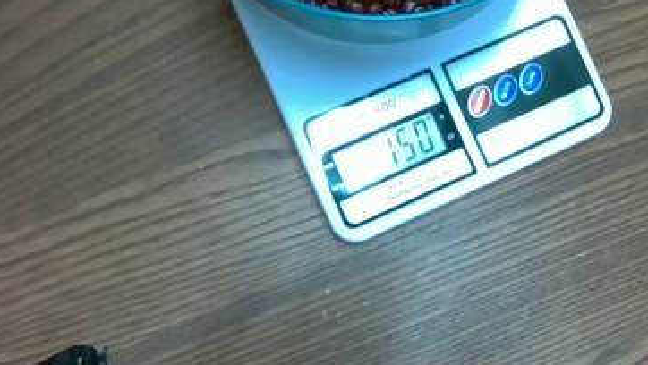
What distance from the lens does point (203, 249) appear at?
0.291 meters

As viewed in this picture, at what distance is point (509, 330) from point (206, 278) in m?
0.149

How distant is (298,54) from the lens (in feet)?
0.929

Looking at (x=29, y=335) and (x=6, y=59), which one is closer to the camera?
(x=29, y=335)

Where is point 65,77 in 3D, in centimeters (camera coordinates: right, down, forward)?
(-13.0, -5.3, 31.1)

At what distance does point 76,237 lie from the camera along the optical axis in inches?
11.66

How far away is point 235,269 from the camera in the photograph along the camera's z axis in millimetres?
289

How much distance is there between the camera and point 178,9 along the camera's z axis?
0.314 meters

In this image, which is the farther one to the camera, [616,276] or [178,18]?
[178,18]

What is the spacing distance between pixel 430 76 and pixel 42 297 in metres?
0.213

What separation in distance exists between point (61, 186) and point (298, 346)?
13.9 cm

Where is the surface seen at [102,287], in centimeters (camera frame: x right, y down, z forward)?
(-10.4, 5.0, 29.1)

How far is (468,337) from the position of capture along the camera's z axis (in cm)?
27.6

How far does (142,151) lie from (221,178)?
0.136 feet

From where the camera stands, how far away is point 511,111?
27.6 centimetres

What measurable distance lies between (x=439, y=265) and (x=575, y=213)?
0.246 ft

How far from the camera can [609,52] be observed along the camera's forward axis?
0.296m

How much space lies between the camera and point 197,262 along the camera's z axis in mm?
291

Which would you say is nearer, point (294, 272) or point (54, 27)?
point (294, 272)

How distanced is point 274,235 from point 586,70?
0.575 feet

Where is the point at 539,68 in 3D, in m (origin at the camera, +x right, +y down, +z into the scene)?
(0.107, -0.056, 0.277)
